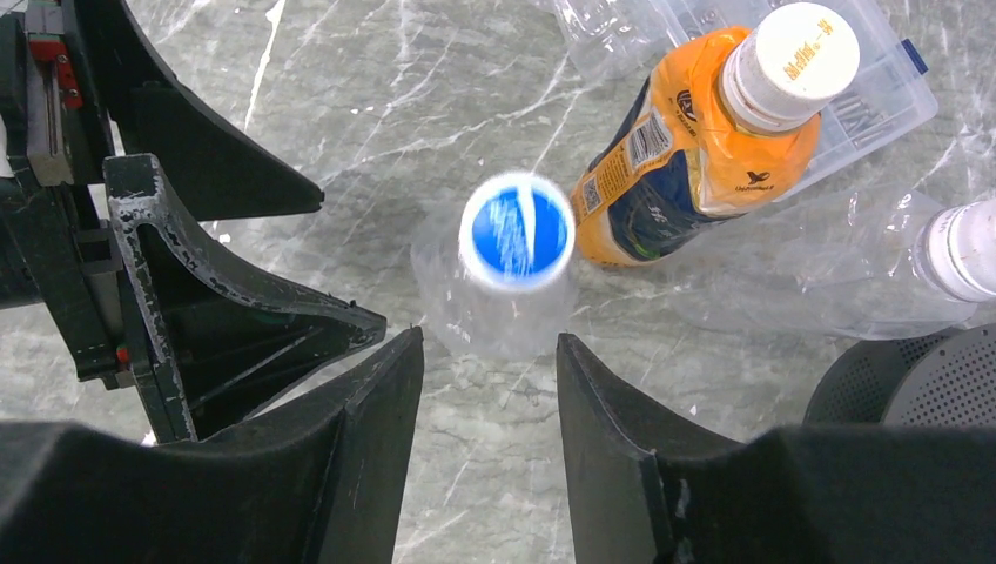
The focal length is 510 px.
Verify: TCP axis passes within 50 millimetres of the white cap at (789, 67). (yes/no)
No
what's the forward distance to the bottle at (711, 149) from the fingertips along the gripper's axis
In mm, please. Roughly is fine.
58 millimetres
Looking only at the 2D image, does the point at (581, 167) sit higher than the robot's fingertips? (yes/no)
Yes
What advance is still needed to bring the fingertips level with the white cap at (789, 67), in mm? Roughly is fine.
51 millimetres
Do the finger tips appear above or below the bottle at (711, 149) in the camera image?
Below
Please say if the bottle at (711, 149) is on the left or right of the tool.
Right
